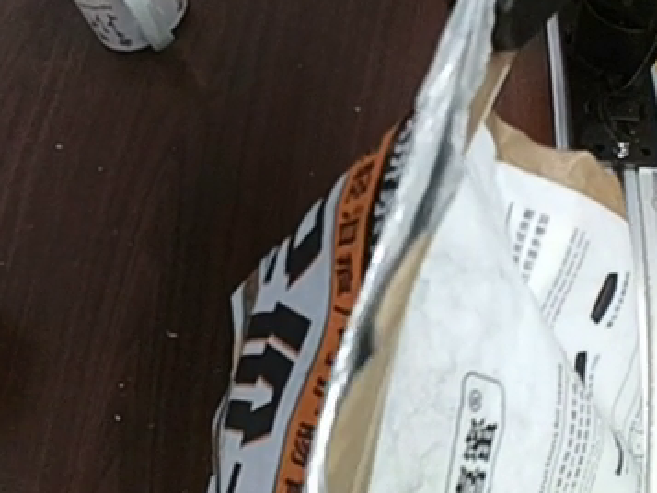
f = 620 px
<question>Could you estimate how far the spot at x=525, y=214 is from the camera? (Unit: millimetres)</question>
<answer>169mm</answer>
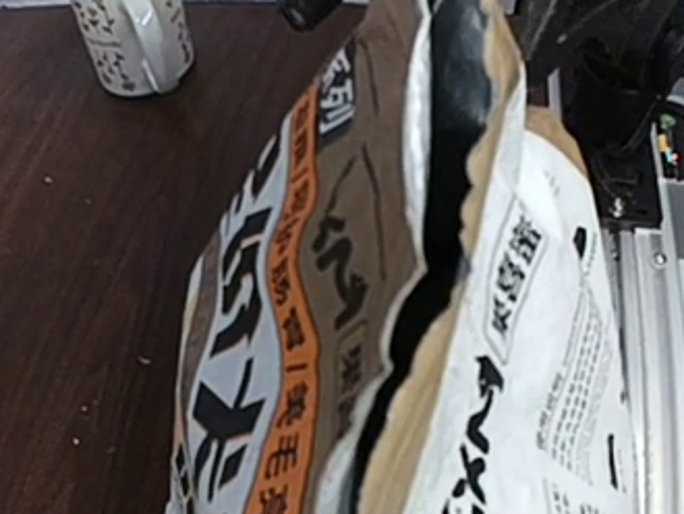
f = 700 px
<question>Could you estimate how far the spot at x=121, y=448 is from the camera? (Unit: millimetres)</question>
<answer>390mm</answer>
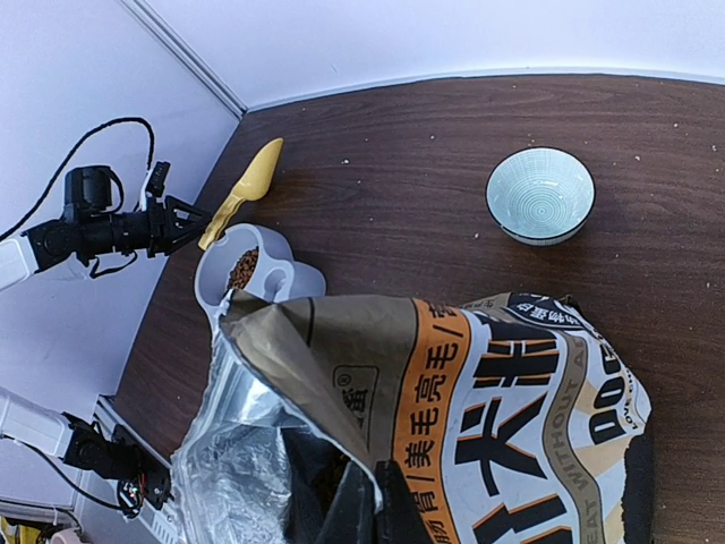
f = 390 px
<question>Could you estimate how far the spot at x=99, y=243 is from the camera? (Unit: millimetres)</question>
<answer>433mm</answer>
